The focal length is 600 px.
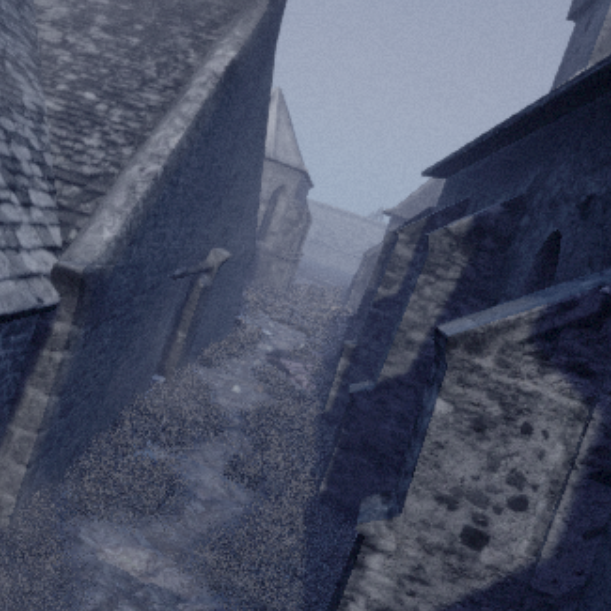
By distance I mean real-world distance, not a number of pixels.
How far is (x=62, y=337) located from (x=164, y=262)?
3.61m

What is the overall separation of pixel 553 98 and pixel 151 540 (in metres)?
7.73

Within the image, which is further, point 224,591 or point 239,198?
point 239,198

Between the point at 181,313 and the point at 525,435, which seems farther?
the point at 181,313

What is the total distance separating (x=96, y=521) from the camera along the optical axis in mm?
7926

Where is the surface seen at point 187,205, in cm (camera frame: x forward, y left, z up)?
(1009, 209, 175)

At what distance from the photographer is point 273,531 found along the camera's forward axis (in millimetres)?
8754

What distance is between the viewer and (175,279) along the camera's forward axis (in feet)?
37.8

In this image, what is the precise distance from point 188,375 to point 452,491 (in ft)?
29.9

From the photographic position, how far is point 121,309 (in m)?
8.15

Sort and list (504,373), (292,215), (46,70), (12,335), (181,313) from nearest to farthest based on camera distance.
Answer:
(504,373), (12,335), (46,70), (181,313), (292,215)

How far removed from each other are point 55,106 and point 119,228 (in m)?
3.13

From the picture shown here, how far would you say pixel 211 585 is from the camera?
7.45 m

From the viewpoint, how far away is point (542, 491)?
574cm

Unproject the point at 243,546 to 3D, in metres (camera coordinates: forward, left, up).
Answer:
(8.34, 0.89, -3.08)

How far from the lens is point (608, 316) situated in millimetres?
5538

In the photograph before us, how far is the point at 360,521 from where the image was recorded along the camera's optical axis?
5.90 meters

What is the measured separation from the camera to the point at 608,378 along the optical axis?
18.2 ft

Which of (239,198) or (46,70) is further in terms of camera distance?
(239,198)

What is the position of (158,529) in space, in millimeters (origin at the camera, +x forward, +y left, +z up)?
(8352, 2033, -2939)

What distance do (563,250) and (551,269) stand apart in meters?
0.95

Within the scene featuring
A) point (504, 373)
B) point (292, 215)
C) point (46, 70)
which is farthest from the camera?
point (292, 215)

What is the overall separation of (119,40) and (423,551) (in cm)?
928
